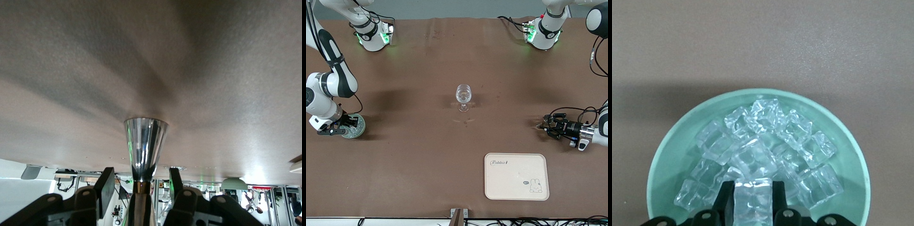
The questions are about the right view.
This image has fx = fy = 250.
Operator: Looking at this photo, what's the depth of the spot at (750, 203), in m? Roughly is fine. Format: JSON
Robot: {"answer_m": 0.16}
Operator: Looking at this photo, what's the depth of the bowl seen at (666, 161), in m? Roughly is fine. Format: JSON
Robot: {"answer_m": 0.16}
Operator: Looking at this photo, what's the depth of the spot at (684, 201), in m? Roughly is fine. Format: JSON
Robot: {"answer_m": 0.17}
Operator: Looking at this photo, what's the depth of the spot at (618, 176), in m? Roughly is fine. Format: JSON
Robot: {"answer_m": 0.20}
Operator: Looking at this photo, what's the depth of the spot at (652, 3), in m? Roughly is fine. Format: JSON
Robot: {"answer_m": 0.18}
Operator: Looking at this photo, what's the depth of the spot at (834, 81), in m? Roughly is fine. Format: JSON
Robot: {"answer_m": 0.19}
